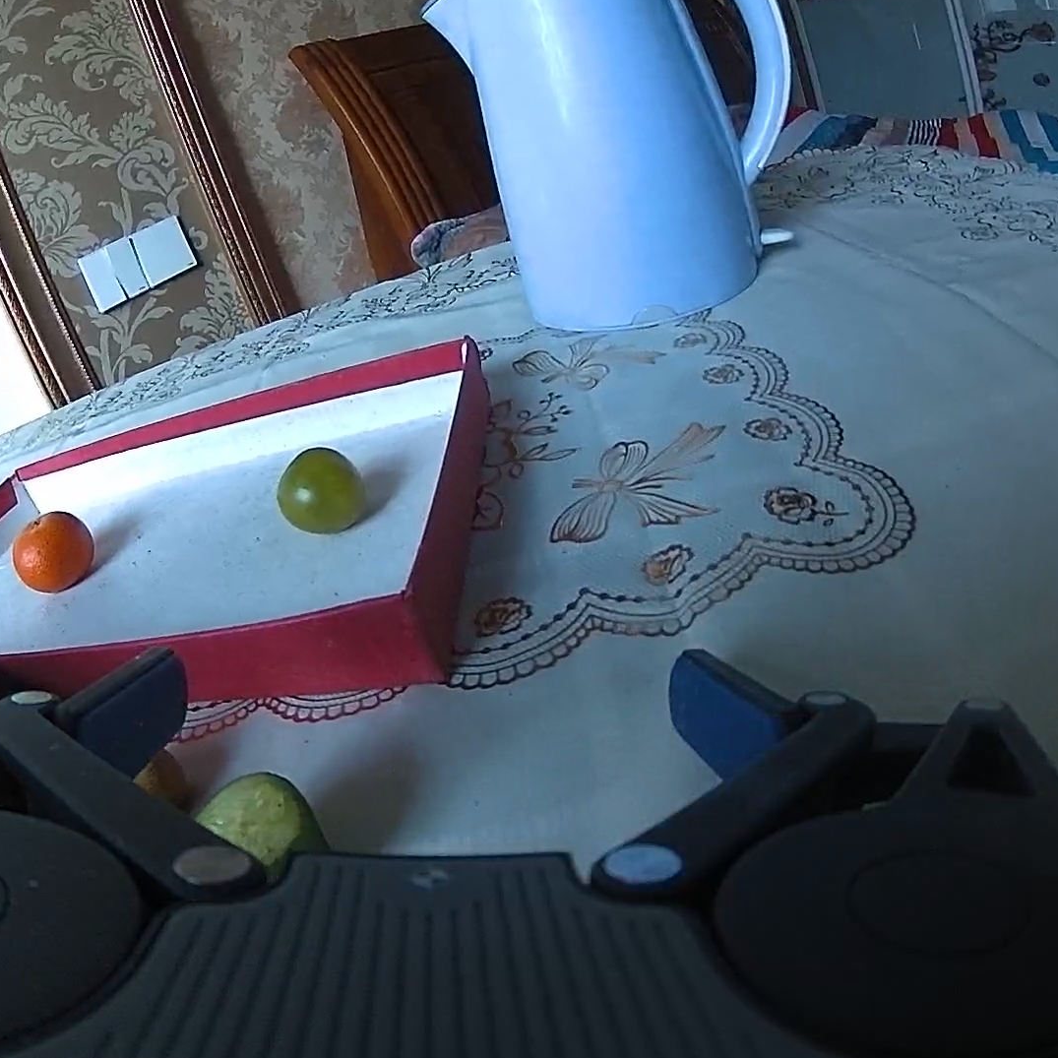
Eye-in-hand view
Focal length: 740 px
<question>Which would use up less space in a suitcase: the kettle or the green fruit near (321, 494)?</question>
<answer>the green fruit</answer>
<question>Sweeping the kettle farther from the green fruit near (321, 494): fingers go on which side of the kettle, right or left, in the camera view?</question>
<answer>left</answer>
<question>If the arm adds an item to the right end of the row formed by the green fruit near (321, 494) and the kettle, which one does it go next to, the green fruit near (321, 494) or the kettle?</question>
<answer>the kettle</answer>
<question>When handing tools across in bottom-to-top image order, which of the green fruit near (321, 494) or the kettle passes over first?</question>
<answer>the green fruit</answer>
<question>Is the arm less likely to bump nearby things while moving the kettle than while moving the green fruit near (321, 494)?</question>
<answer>no</answer>
